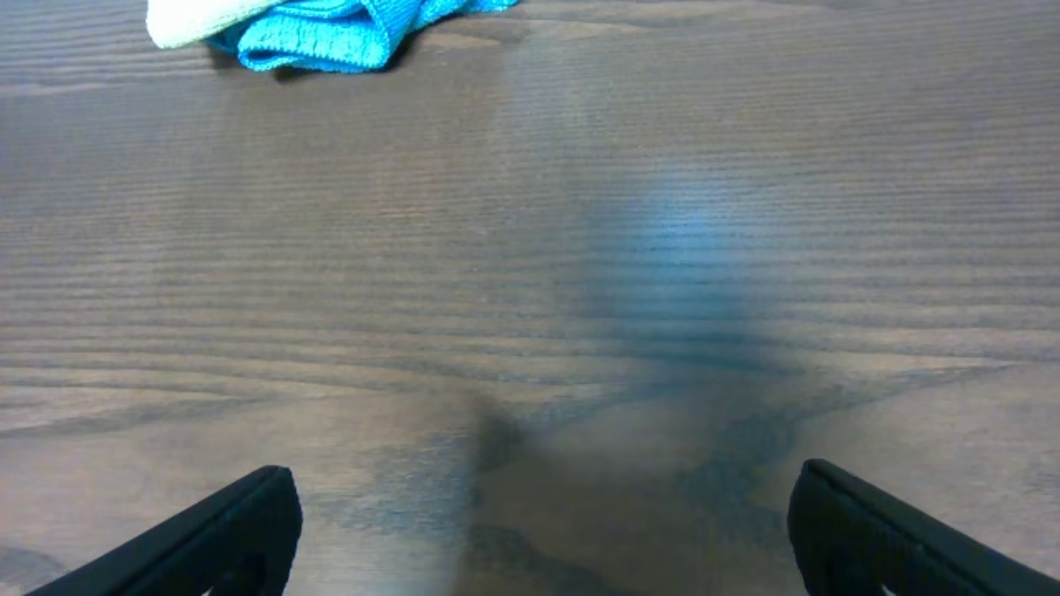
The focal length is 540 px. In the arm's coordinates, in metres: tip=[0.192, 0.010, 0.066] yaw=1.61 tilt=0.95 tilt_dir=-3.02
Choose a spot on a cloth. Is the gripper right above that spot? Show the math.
Cloth: pixel (337, 35)
Going straight down, the gripper lands at: (556, 530)
Gap right in the picture ~ -0.102 m
Gap up in the picture ~ 0.215 m
Picture right, in the arm's axes = (cos(yaw), sin(yaw)) = (cos(1.61), sin(1.61)) = (-0.039, 0.999)
Picture up, in the arm's axes = (-sin(yaw), cos(yaw)) = (-0.999, -0.039)
Move = gap right * picture right + gap up * picture up = -0.102 * (-0.039, 0.999) + 0.215 * (-0.999, -0.039) = (-0.211, -0.110) m
Goal = tip + move = (0.192, 0.010) + (-0.211, -0.110) = (-0.019, -0.100) m
Distance to move = sqrt((-0.211)**2 + (-0.110)**2) = 0.238 m
Lined up (within 0.02 m)? 0.238 >= 0.02, so no
